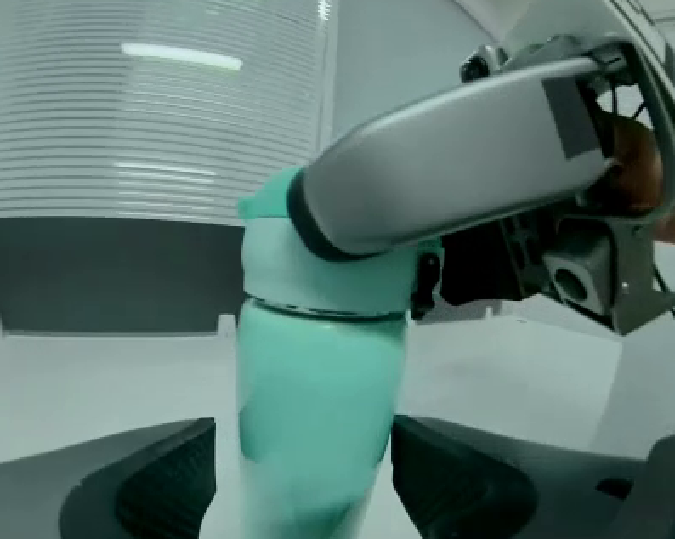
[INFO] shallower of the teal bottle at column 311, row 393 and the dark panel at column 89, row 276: the teal bottle
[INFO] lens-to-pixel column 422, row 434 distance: 5.4 cm
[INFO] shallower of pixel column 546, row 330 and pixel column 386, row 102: pixel column 386, row 102
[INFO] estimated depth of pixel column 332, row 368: 6.8 cm
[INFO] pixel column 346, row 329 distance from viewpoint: 6.8 cm
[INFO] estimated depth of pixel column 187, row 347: 45.6 cm
